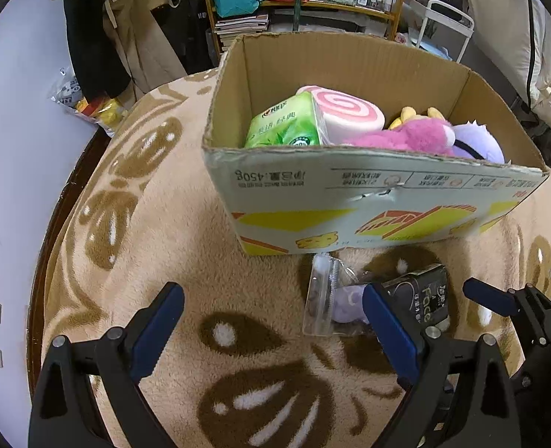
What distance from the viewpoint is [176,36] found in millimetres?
614

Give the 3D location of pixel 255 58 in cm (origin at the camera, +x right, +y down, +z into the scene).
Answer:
(-1.6, -13.8, 15.4)

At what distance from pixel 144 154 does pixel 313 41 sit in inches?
8.70

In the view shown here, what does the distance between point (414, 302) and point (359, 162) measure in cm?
11.7

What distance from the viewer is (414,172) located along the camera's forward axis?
3.04 inches

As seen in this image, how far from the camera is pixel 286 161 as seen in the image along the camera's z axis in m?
0.07

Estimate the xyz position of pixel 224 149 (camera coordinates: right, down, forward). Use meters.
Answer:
(-0.017, -0.025, 0.072)

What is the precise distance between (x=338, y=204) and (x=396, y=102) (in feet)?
0.56

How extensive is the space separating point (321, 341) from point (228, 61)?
0.20 meters

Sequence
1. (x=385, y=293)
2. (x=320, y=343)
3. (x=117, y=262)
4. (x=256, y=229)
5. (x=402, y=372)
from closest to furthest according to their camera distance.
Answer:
1. (x=402, y=372)
2. (x=385, y=293)
3. (x=256, y=229)
4. (x=320, y=343)
5. (x=117, y=262)

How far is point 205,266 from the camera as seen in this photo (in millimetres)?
170

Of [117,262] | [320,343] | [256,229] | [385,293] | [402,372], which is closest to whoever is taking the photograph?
[402,372]

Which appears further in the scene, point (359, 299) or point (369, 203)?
point (359, 299)

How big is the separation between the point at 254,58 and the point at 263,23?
2.333 feet

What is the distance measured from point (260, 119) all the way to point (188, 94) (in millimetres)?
214

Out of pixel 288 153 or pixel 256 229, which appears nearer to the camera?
pixel 288 153

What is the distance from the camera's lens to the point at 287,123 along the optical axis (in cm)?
12.6

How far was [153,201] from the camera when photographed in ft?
0.66

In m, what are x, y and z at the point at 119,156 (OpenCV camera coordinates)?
(-0.214, -0.092, 0.251)

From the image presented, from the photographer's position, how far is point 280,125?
0.423 feet

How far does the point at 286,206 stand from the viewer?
10.2 centimetres

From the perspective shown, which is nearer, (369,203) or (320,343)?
(369,203)

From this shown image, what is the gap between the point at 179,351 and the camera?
0.14 meters
